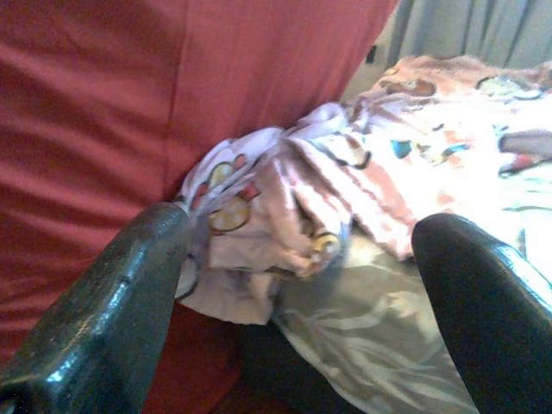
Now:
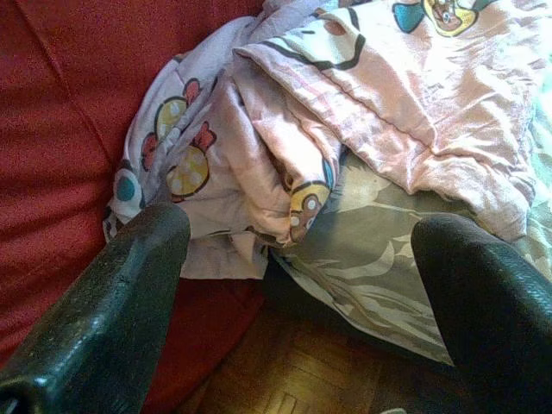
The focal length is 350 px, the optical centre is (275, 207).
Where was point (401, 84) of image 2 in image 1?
[395, 187]
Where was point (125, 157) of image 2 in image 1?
[182, 194]
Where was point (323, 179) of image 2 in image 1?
[338, 235]
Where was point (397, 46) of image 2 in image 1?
[392, 163]
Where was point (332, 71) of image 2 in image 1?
[348, 168]
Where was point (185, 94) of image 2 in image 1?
[234, 163]
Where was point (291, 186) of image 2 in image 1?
[314, 234]
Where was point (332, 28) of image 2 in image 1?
[349, 143]
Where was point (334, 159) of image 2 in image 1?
[346, 224]
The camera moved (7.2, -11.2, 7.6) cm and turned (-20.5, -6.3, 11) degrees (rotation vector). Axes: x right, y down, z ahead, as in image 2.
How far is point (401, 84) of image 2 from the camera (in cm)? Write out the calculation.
Match in image 1: (395, 187)
Lens distortion: small
With the camera's turn undone = (395, 187) rotated by (20.5, 6.3, -11) degrees = (435, 18)
Parallax in y = 18 − 84 = -66 px
Pixels from centre = 18 − 207 = -189 px
Depth = (focal length × move down − pixels from centre × move ahead) / parallax = (350 × (-11.2) − (-189) × 7.6) / (-66) = (-3920 − (-1436.4)) / (-66) = -2483.6 / (-66) = 37.6 cm
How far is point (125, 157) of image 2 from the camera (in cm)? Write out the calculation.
Match in image 1: (182, 194)
Lens distortion: small
With the camera's turn undone = (182, 194) rotated by (20.5, 6.3, -11) degrees = (204, 80)
Parallax in x = 204 − 125 = 79 px
Pixels from centre = 204 − 275 = -71 px
Depth = (focal length × move right − pixels from centre × move ahead) / parallax = (350 × 7.2 − (-71) × 7.6) / 79 = (2520 − (-539.6)) / 79 = 3059.6 / 79 = 38.7 cm
